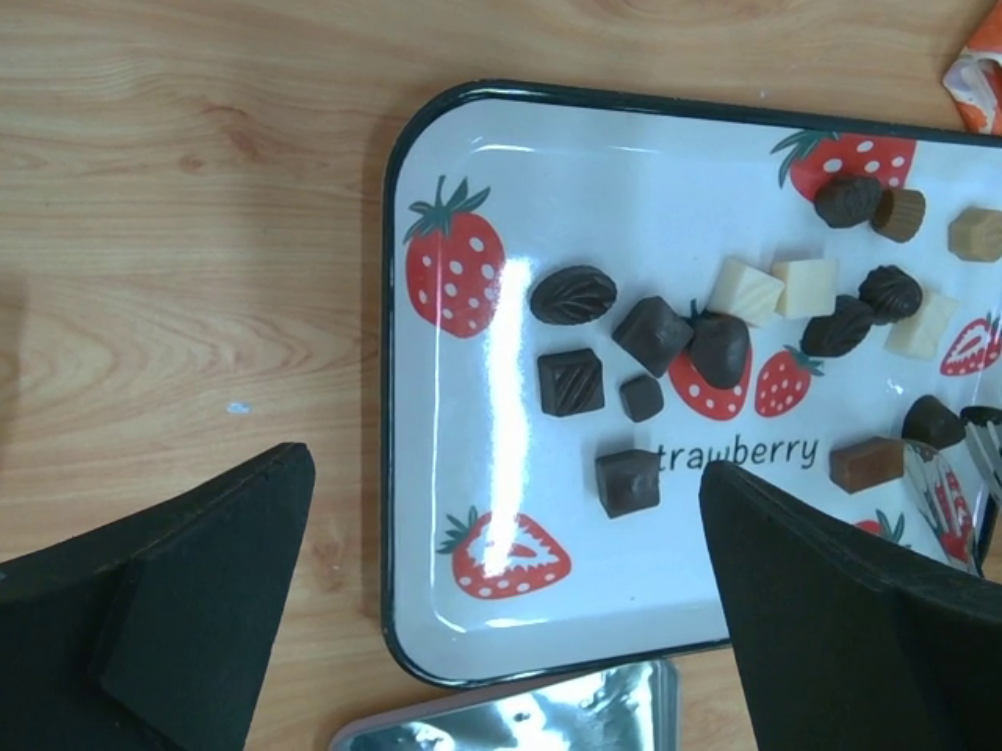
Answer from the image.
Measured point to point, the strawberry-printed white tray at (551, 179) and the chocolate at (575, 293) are 2 in apart.
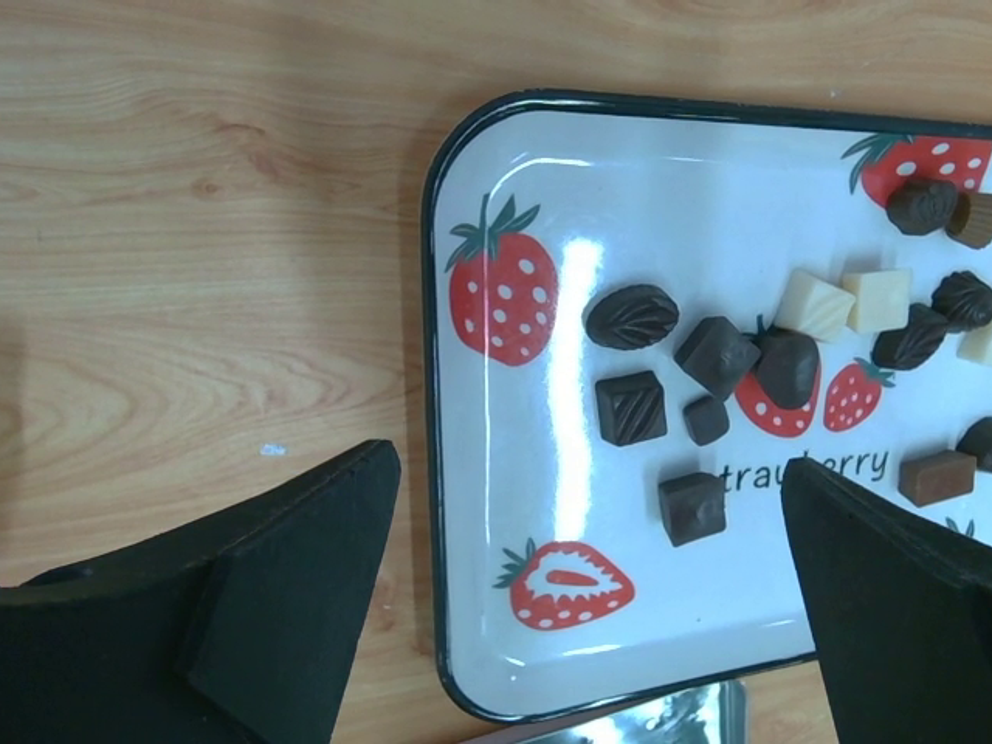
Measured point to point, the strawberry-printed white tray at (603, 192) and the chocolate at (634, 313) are 2 in apart.
